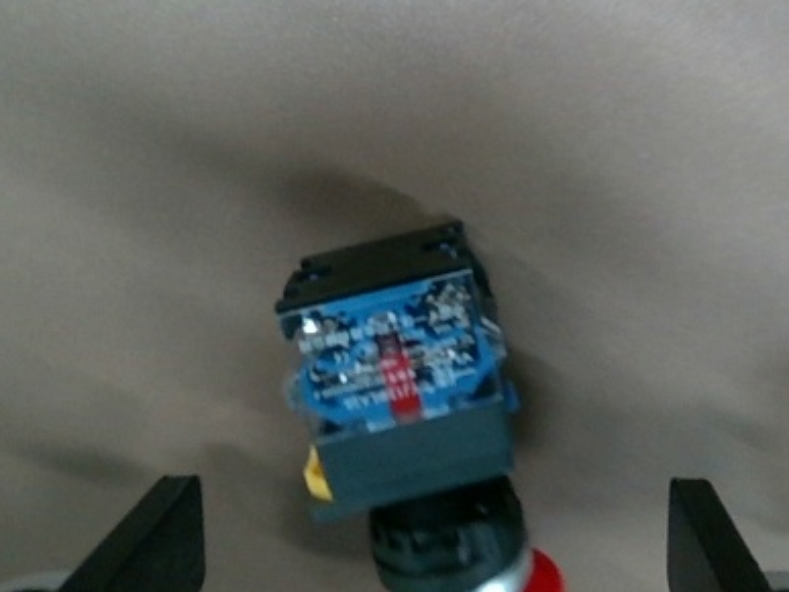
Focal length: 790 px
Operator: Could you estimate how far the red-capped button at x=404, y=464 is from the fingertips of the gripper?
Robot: 1.6 centimetres
